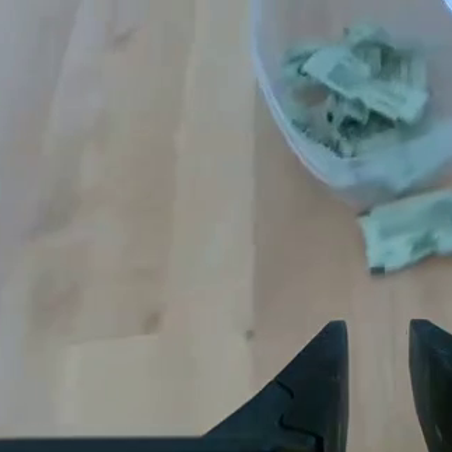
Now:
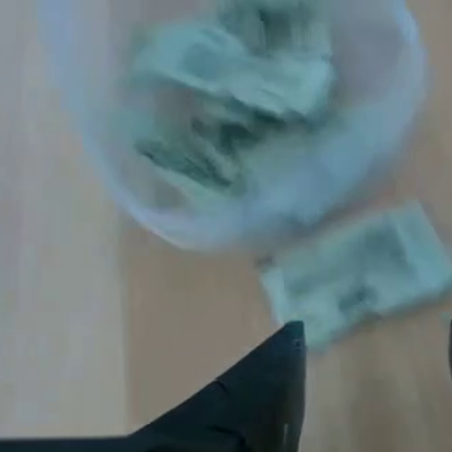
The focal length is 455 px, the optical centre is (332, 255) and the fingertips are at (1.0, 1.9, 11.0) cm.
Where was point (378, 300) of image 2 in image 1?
[440, 246]
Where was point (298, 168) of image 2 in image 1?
[394, 155]
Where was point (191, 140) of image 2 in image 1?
[325, 125]
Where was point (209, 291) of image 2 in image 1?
[322, 228]
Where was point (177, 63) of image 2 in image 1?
[326, 74]
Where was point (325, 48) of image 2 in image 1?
[423, 80]
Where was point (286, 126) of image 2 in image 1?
[392, 126]
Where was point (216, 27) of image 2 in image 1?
[351, 55]
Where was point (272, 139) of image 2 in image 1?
[378, 131]
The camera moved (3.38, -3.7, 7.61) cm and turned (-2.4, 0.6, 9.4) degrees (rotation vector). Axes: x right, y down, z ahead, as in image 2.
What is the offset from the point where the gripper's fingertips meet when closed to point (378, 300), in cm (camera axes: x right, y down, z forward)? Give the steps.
In image 1: (440, 246)
Lens distortion: small
Without the rotation = (440, 246) rotated by (2.4, -0.6, -9.4) degrees = (431, 210)
Parallax in y = 210 - 300 = -90 px
Pixels from centre = 210 - 255 = -45 px
Depth = (focal length · move down - pixels from centre · move ahead) / parallax = (455 · (-3.7) - (-45) · 7.61) / (-90) = (-1683.5 - (-342.45)) / (-90) = -1341.05 / (-90) = 14.9 cm
Right of the camera = (x - centre x) · depth / focal length = (378 - 332) · 14.9 / 455 = 1.5 cm
Down from the camera = (y - centre y) · depth / focal length = (300 - 255) · 14.9 / 455 = 1.5 cm
From the fingertips = (right, down, depth) - fingertips = (1.5, 1.5, 14.9) - (1.0, 1.9, 11.0) = (0.5, -0.4, 3.9) cm
Between the fingers? no
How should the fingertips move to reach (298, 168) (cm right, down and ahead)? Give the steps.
In image 1: (394, 155)
Lens distortion: small
Without the rotation = (394, 155) rotated by (2.4, -0.6, -9.4) degrees = (371, 127)
Parallax in x = 371 - 298 = 73 px
Pixels from centre = 371 - 332 = 39 px
Depth = (focal length · move right - pixels from centre · move ahead) / parallax = (455 · 3.38 - 39 · 7.61) / 73 = (1537.9 - 296.79) / 73 = 1241.11 / 73 = 17.0 cm
Right of the camera = (x - centre x) · depth / focal length = (298 - 332) · 17.0 / 455 = -1.3 cm
Down from the camera = (y - centre y) · depth / focal length = (168 - 255) · 17.0 / 455 = -3.3 cm
From the fingertips = (right, down, depth) - fingertips = (-1.3, -3.3, 17.0) - (1.0, 1.9, 11.0) = (-2.3, -5.2, 6.0) cm
Between the fingers? no
